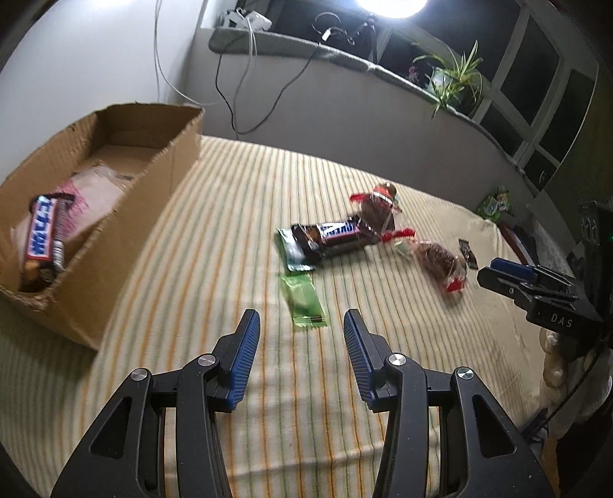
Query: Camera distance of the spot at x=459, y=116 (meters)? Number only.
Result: 0.538
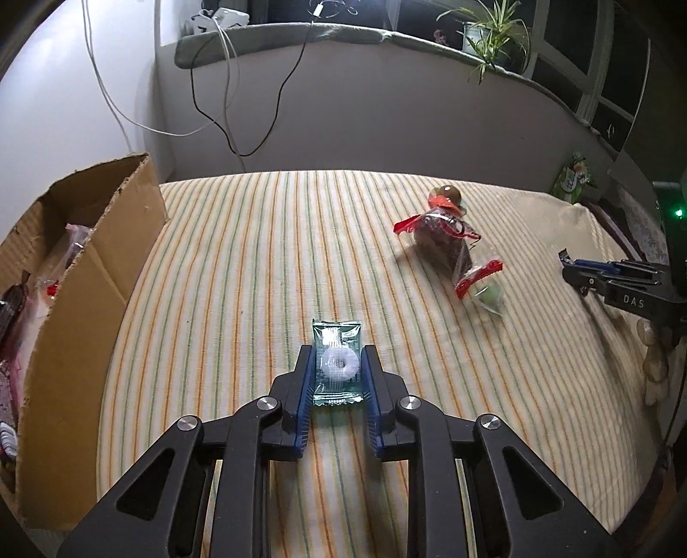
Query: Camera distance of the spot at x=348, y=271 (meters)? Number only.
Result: 0.171
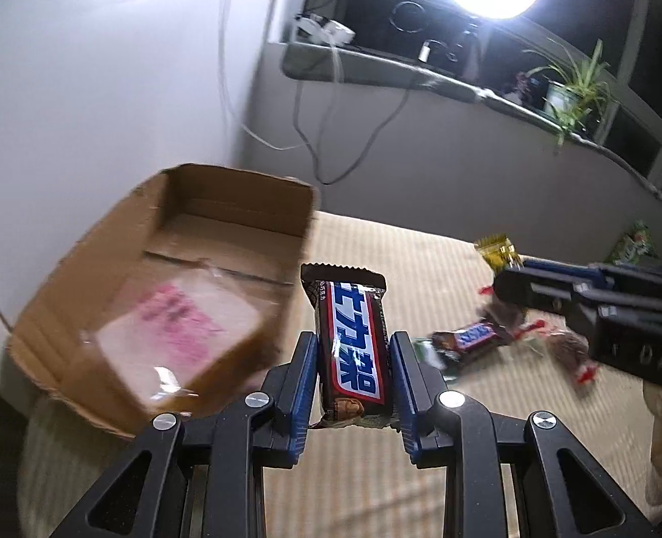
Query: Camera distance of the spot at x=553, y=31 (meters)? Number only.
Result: 0.848
